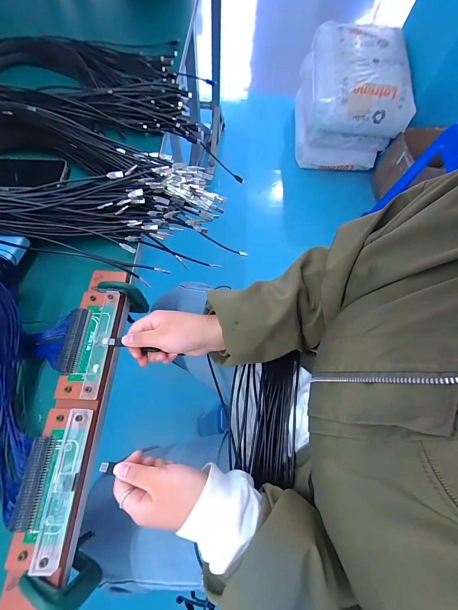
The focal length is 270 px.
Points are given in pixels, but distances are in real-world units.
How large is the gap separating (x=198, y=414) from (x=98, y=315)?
75.4cm

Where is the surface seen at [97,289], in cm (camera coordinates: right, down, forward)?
(-18.5, -2.2, 38.3)

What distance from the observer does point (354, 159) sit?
151.5 centimetres

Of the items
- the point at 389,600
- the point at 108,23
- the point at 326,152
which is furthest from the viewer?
the point at 326,152

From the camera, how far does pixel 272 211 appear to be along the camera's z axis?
168.2 cm

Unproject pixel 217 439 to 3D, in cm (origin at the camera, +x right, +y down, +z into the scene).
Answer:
(-2.2, 24.3, 49.4)

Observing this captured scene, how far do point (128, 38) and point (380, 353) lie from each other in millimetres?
1249

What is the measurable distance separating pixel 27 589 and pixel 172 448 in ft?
0.849

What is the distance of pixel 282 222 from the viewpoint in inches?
68.45

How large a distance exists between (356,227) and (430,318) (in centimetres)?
18.6

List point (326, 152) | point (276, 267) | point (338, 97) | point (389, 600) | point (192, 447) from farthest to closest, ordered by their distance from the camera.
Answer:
point (276, 267)
point (326, 152)
point (338, 97)
point (192, 447)
point (389, 600)

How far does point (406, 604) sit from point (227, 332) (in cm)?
25.2

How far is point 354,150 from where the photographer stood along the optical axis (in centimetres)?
145.8

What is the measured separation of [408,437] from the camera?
189mm

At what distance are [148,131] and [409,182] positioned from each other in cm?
118.6

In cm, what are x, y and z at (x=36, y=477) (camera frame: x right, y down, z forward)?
(-19.7, 17.6, 27.9)

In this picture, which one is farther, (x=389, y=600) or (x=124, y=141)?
(x=124, y=141)

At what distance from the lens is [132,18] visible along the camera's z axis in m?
0.884

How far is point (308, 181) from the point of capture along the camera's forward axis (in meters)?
1.621

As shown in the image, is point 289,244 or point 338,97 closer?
point 338,97

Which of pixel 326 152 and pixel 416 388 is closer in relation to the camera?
pixel 416 388

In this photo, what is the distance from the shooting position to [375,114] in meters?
1.263

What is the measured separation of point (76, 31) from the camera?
84.3 cm
